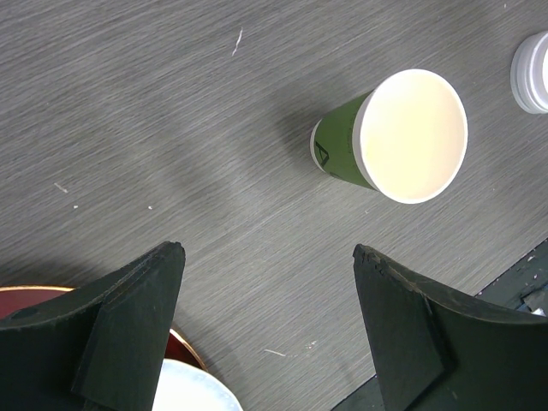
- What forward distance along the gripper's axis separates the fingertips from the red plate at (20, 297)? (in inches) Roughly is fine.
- 1 in in the pointing direction.
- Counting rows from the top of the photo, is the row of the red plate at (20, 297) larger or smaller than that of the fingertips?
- The row number is larger for the red plate at (20, 297).
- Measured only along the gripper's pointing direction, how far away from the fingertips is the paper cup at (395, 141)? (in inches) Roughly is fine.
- Around 4 in to go.
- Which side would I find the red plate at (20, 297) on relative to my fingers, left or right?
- Pretty sure it's left.
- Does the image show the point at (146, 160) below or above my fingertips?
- The point at (146, 160) appears above the fingertips in the image.
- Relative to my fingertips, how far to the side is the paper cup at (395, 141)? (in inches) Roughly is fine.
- 4 in to the right or so.
